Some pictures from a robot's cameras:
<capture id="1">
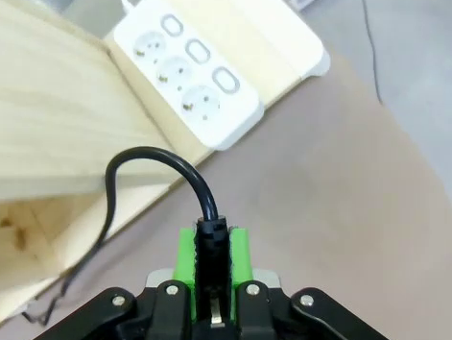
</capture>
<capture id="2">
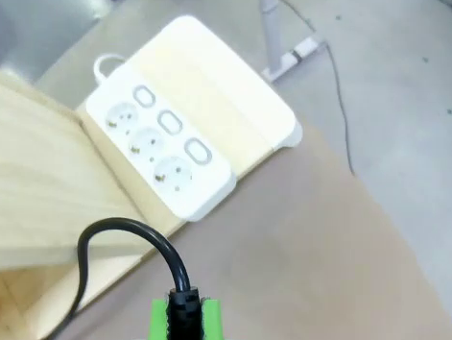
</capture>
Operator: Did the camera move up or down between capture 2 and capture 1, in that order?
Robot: Down.
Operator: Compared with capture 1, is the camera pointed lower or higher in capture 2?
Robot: Higher.
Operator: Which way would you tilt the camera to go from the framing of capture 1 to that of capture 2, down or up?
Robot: Up.
